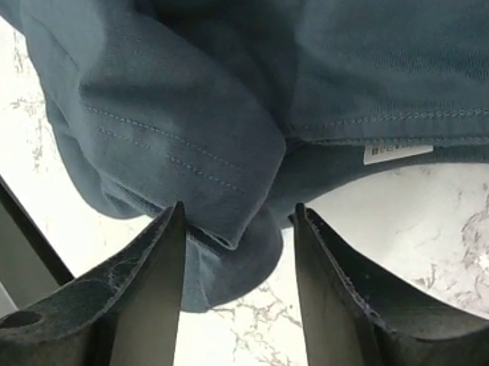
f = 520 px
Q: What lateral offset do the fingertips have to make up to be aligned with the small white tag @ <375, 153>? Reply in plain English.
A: 4.6 centimeters right, roughly.
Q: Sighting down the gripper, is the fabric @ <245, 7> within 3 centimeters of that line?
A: yes
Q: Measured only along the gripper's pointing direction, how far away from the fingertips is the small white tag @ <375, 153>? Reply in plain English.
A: About 3.2 centimeters.
